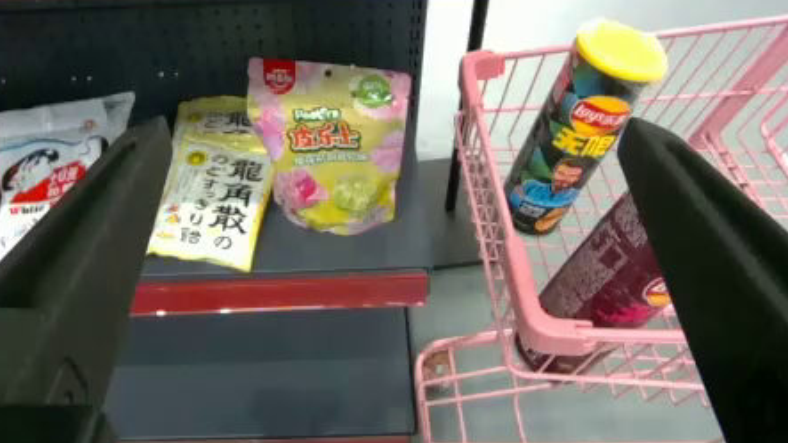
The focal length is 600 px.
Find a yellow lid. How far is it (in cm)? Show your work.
Location: (623, 50)
Opposite edges: (576, 36), (667, 67)
Apparent span = √((667 - 576)² + (67 - 36)²) = 96 px
Real span ≈ 6.6 cm
Depth = focal length · real span / apparent span = 600 · 6.6 / 96 = 41.2 cm
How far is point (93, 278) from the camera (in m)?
0.09
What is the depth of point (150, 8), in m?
0.73
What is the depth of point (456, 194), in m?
1.26
